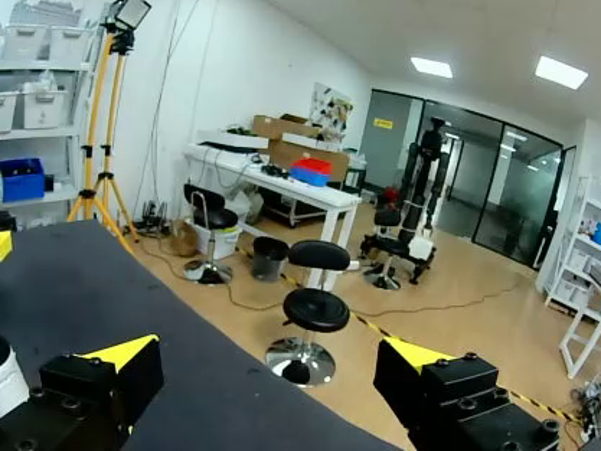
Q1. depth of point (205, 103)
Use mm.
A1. approximately 2598 mm

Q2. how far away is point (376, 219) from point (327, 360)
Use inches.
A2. approximately 56.8 in

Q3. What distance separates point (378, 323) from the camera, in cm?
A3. approximately 196.8 cm

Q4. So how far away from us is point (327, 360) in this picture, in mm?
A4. approximately 1474 mm

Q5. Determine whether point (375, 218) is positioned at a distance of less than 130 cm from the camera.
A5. no

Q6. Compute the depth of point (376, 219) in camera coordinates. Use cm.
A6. approximately 258.9 cm

